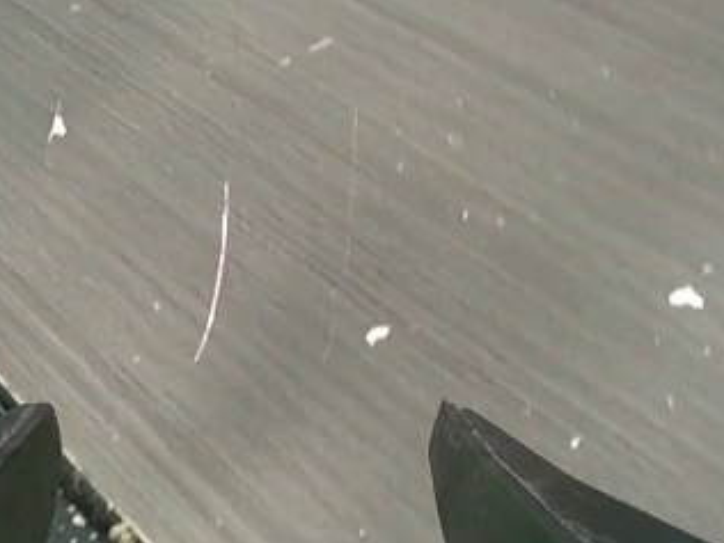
Measure the straight-line distance from pixel (342,358) to pixel (457,381). Report lengths in cm. Digits only. Answer: 4.3
Tell me how far into the scene pixel (342,358) sits, measured from the camera. Report lengths in cm. Digits only. Answer: 33.6
From this vantage point, how far off is pixel (702,344) (cm)? Digits only. Answer: 31.2
Next, the distance between pixel (143,67) and pixel (454,239). Report lengths in cm. Digits only. Answer: 17.3
If you measured straight from pixel (179,166) to pixel (88,370) with a ruler, what would you get (cm)? Digits only. Answer: 9.7
i need the depth for pixel (143,67)
Report lengths in cm. Digits only. Answer: 41.5
What distance separates pixel (88,370) from the camera (cm)? Digits only. Answer: 35.7
Give me the depth of pixel (454,239). Report lengths in cm. Digits only. Answer: 34.6
